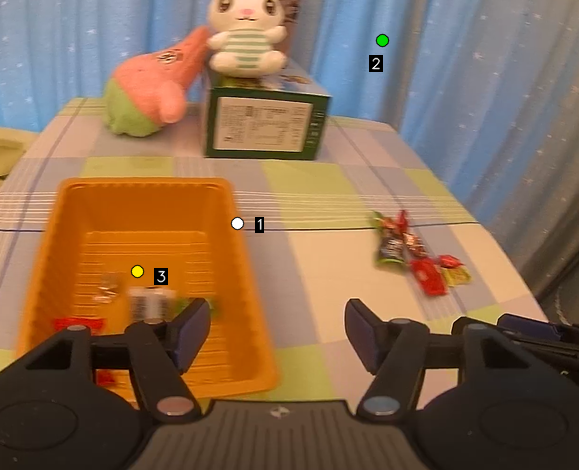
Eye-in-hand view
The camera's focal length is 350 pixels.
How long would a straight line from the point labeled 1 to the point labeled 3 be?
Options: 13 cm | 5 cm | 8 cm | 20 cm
13 cm

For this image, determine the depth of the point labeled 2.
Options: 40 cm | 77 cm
77 cm

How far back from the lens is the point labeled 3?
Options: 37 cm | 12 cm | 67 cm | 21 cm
37 cm

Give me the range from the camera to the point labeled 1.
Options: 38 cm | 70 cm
38 cm

